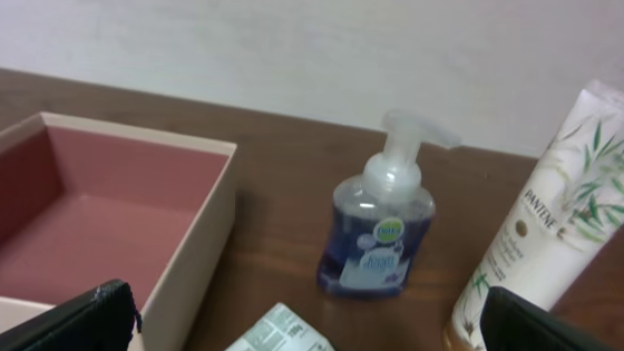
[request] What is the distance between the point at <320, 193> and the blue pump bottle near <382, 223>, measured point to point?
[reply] 18.4 centimetres.
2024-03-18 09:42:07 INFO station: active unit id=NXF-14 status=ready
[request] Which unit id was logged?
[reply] The logged unit id is NXF-14.
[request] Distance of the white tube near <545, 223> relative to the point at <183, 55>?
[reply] 54.8 centimetres.
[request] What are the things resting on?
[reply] They are resting on a dark brown surface that looks like wood.
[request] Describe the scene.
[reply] An open box with a pinkish inside sits on the left of a brown surface, with a pump bottle of blue liquid near the middle. A white Pantene tube stands at a tilt on the right, and a pale green and white item is partly visible at the bottom. Dark gripper tips show at the lower corners, and a pale wall is behind.
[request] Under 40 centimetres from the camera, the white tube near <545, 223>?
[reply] Yes.
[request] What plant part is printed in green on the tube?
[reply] Leaves
